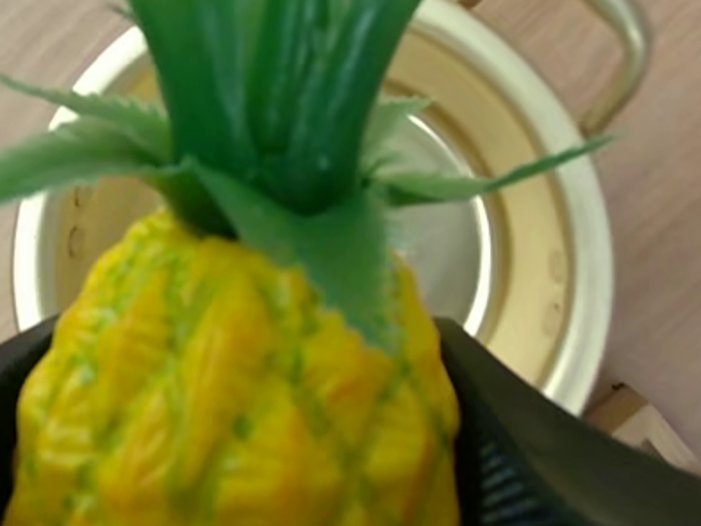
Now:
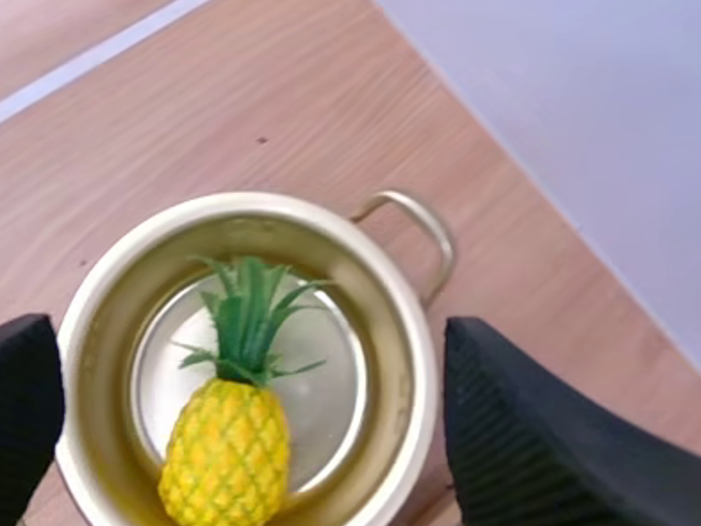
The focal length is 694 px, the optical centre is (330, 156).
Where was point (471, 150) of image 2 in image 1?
out of view
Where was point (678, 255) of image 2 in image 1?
out of view
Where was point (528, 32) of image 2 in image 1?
out of view
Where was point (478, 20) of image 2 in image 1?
out of view
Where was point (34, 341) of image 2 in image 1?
on the gripper
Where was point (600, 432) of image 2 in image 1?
on the gripper
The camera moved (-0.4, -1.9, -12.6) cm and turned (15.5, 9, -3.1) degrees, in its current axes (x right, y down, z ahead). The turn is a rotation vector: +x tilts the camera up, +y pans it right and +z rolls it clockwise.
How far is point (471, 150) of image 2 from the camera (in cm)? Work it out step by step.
Same point in image 1: out of view, so can't triangulate
Depth ≈ 42.7 cm
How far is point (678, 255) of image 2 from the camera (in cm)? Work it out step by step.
Same point in image 1: out of view, so can't triangulate
Depth ≈ 35.0 cm
